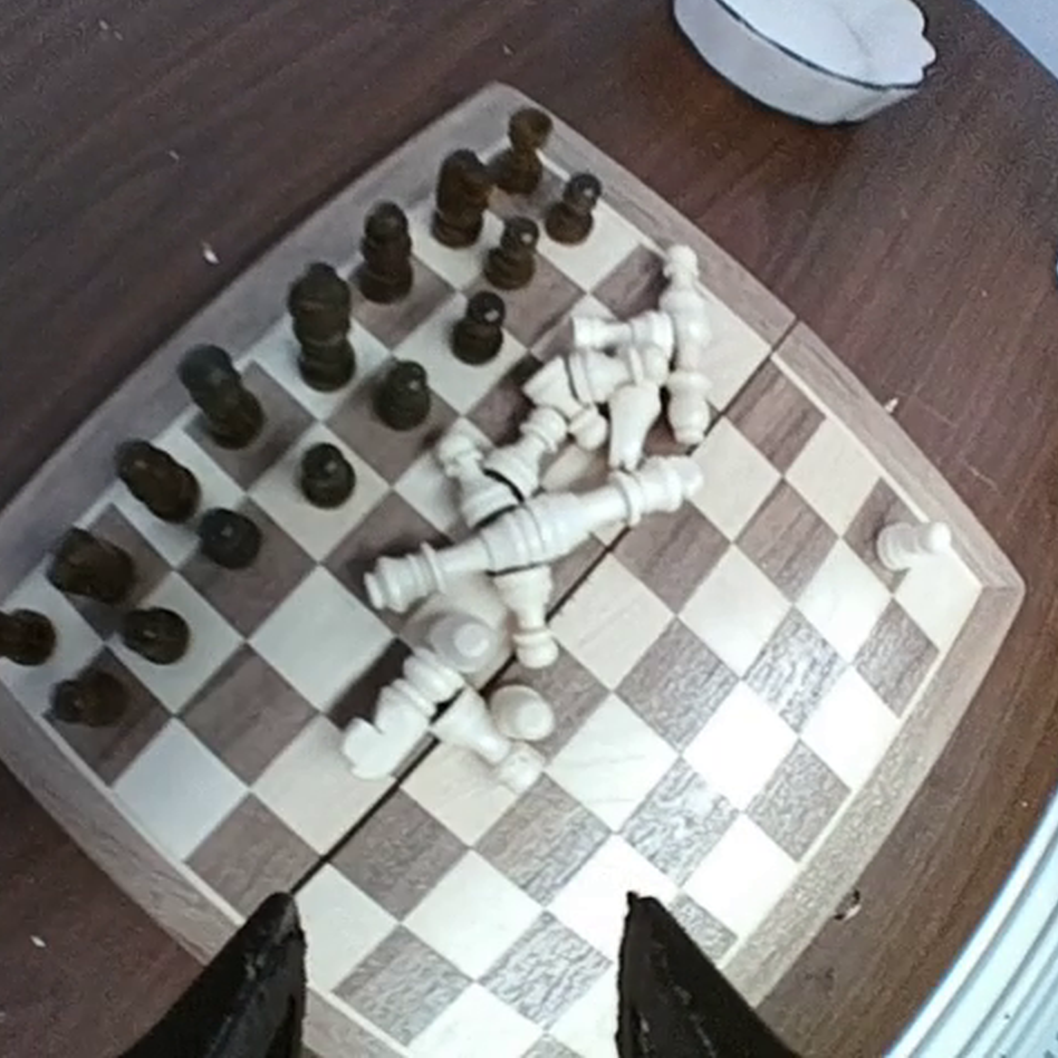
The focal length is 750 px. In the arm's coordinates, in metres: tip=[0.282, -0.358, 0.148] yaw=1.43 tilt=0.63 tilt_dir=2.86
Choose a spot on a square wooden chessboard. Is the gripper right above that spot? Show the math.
Square wooden chessboard: at (760, 690)
Spot straight below the gripper: (425, 810)
Error right in the picture ≈ 0.105 m
Error up in the picture ≈ 0.032 m
Picture right, in the arm's axes = (cos(yaw), sin(yaw)) = (cos(1.43), sin(1.43)) = (0.140, 0.990)
Picture up, in the arm's axes = (-sin(yaw), cos(yaw)) = (-0.990, 0.140)
Move = error right × picture right + error up × picture up = 0.105 × (0.140, 0.990) + 0.032 × (-0.990, 0.140) = (-0.017, 0.108) m
Target = tip + move = (0.282, -0.358) + (-0.017, 0.108) = (0.265, -0.250) m
Length of the move = √((-0.017)² + 0.108²) = 0.109 m
Lined up (within 0.02 m)? 0.109 ≥ 0.02, so no
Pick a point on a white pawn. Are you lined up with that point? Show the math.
White pawn: at (905, 543)
Spot straight below the gripper: (425, 810)
Error right in the picture ≈ 0.157 m
Error up in the picture ≈ 0.077 m
Picture right, in the arm's axes = (cos(yaw), sin(yaw)) = (cos(1.43), sin(1.43)) = (0.140, 0.990)
Picture up, in the arm's axes = (-sin(yaw), cos(yaw)) = (-0.990, 0.140)
Move = error right × picture right + error up × picture up = 0.157 × (0.140, 0.990) + 0.077 × (-0.990, 0.140) = (-0.054, 0.166) m
Target = tip + move = (0.282, -0.358) + (-0.054, 0.166) = (0.228, -0.192) m
Length of the move = √((-0.054)² + 0.166²) = 0.175 m
Lined up (within 0.02 m)? 0.175 ≥ 0.02, so no
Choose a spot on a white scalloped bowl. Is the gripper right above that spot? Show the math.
White scalloped bowl: at (824, 54)
Spot straight below the gripper: (425, 810)
Error right in the picture ≈ 0.194 m
Error up in the picture ≈ 0.333 m
Picture right, in the arm's axes = (cos(yaw), sin(yaw)) = (cos(1.43), sin(1.43)) = (0.140, 0.990)
Picture up, in the arm's axes = (-sin(yaw), cos(yaw)) = (-0.990, 0.140)
Move = error right × picture right + error up × picture up = 0.194 × (0.140, 0.990) + 0.333 × (-0.990, 0.140) = (-0.303, 0.239) m
Target = tip + move = (0.282, -0.358) + (-0.303, 0.239) = (-0.021, -0.119) m
Length of the move = √((-0.303)² + 0.239²) = 0.386 m
Lined up (within 0.02 m)? 0.386 ≥ 0.02, so no
